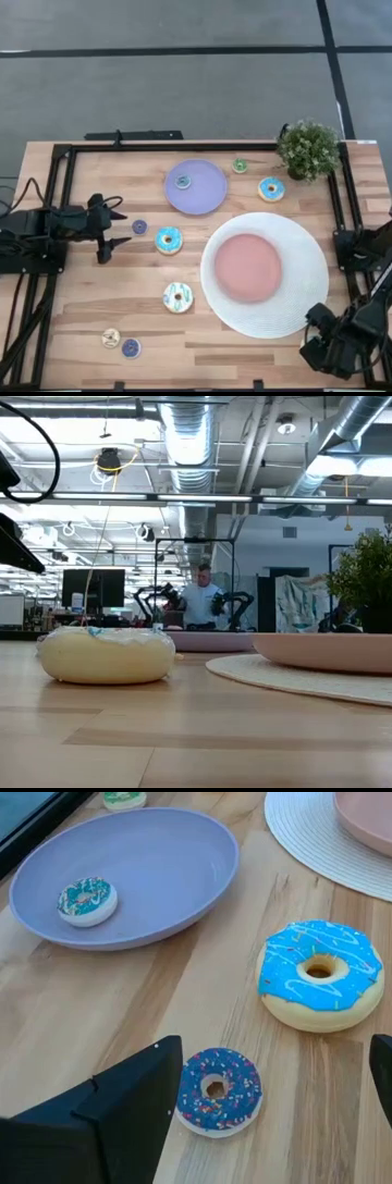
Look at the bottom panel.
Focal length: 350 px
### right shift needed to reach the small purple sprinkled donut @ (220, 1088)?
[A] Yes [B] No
[B] No

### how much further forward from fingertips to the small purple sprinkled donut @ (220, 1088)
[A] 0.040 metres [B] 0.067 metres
[B] 0.067 metres

